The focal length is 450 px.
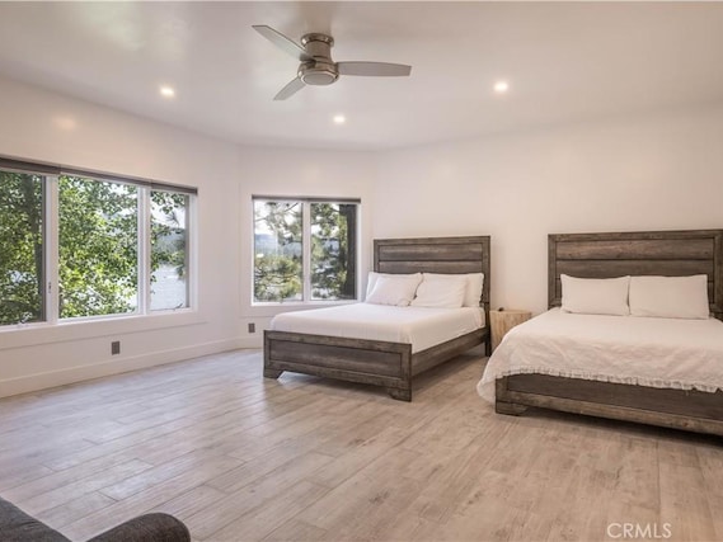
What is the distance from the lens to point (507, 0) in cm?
250

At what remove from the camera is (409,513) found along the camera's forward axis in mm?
1940

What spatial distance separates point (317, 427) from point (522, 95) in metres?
3.27

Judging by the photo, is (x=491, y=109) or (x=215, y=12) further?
(x=491, y=109)

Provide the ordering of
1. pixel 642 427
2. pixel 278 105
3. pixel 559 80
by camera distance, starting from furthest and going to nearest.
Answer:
pixel 278 105 > pixel 559 80 > pixel 642 427

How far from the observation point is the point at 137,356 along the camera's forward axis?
15.3ft

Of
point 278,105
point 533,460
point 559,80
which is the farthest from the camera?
point 278,105

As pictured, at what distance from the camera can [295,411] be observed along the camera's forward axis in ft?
10.8

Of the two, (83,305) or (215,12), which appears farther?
(83,305)

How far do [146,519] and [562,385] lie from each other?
2725 mm

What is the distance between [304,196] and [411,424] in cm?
371

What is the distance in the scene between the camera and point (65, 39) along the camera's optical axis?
3052 mm

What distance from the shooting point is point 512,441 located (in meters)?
2.70

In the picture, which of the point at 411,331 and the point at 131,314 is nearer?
the point at 411,331

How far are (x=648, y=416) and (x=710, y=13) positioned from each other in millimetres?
2459

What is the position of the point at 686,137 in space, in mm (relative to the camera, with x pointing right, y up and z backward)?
(3123, 1280, -4186)

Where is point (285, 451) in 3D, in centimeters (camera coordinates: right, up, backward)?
(-44, -104, -260)

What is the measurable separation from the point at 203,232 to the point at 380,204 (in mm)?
2269

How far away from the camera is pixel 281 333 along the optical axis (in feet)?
13.8

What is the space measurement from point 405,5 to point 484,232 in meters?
3.17

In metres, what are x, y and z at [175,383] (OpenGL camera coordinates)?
(-1.66, -1.01, -4.08)

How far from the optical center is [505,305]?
5.14 metres

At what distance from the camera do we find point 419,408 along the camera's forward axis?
3367 mm
